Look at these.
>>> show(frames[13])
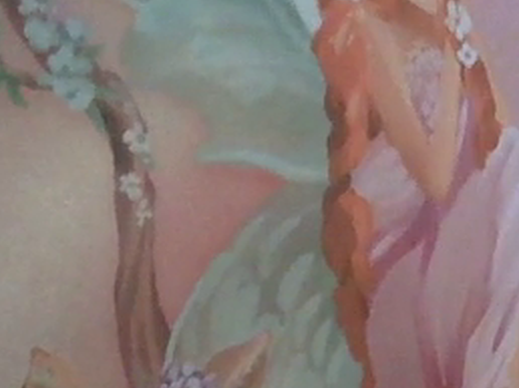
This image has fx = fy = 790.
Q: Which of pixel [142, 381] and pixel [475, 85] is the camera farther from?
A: Pixel [475, 85] sits farther back.
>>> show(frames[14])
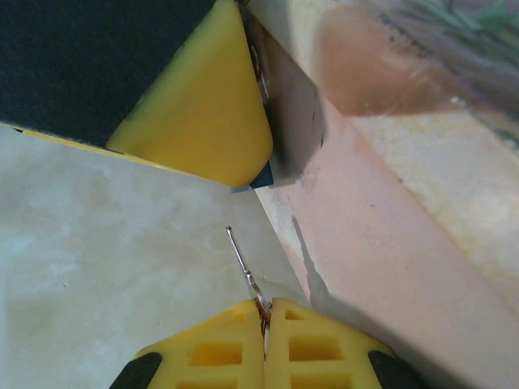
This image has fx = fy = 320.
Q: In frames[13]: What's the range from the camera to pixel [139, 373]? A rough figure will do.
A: Depth: 8cm.
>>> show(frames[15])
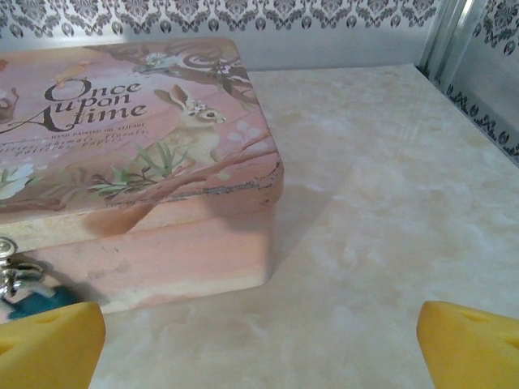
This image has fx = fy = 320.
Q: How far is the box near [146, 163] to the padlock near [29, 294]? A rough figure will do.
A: 8cm
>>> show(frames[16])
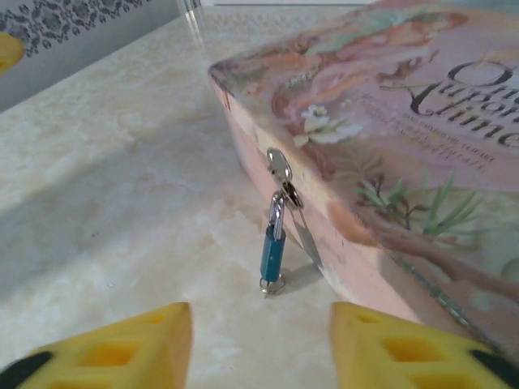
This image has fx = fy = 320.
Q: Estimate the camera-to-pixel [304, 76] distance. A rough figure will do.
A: Looks like 19cm.
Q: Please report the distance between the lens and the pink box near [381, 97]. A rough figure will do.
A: About 16cm from the camera.
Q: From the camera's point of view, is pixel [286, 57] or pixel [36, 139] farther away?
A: That's pixel [36, 139].
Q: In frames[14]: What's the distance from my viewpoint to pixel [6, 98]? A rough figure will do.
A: It's about 5cm away.
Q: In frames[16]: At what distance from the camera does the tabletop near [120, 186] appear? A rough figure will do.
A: 29cm or so.
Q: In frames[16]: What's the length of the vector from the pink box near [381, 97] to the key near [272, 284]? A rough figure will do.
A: Straight line: 12cm.
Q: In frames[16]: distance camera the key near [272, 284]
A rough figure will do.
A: Approximately 19cm.
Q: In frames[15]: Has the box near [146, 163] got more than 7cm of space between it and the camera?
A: yes
